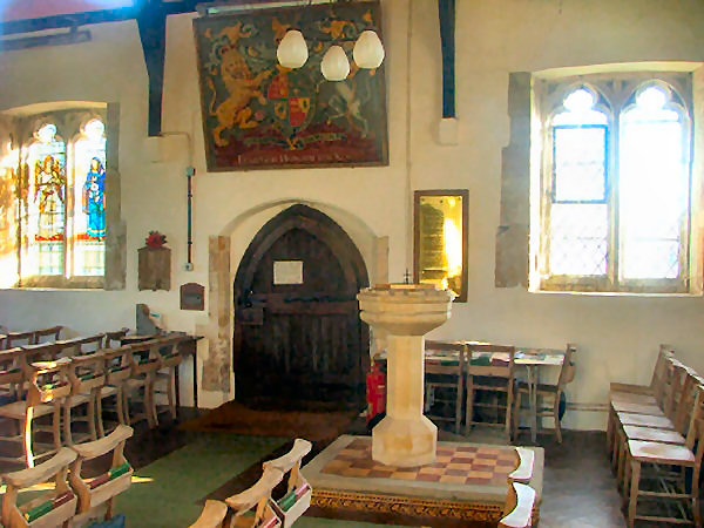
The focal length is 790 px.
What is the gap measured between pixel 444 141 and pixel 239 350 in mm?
3038

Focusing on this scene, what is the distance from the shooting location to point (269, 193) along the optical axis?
8008 mm

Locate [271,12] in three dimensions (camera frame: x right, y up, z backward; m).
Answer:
(-0.76, 2.37, -7.48)

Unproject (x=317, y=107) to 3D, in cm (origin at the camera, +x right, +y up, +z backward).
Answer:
(-33, 151, -766)

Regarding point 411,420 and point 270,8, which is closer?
point 411,420

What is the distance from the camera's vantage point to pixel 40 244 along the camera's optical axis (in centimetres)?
926

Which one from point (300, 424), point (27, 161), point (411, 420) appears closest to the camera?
point (411, 420)

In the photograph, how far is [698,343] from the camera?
22.6ft

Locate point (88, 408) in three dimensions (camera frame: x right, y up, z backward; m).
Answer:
(-2.15, -1.19, -6.50)

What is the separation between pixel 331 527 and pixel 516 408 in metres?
2.63

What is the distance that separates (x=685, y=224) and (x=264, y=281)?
4164 mm

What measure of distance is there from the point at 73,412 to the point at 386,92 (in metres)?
4.28

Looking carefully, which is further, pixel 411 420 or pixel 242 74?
pixel 242 74

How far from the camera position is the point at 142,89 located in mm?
8359

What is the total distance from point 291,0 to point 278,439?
4102 mm

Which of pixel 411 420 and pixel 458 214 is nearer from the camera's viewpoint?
pixel 411 420

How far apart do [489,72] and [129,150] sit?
12.6ft

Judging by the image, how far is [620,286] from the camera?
24.5 feet

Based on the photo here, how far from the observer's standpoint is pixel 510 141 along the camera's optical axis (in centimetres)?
736

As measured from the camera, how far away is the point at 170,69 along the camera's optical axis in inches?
324

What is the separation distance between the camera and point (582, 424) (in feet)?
23.4

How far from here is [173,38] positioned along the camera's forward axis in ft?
27.0

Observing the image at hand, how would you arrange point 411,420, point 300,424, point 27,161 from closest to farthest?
point 411,420, point 300,424, point 27,161
